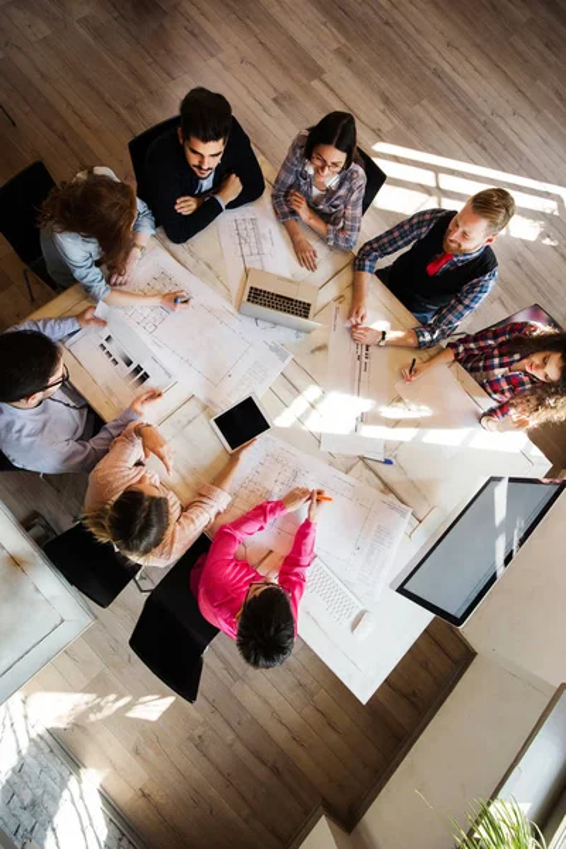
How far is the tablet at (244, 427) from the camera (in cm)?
192.8
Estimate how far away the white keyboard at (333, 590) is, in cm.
186.5
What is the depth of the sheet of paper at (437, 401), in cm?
212.5
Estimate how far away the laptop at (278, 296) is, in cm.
202.5
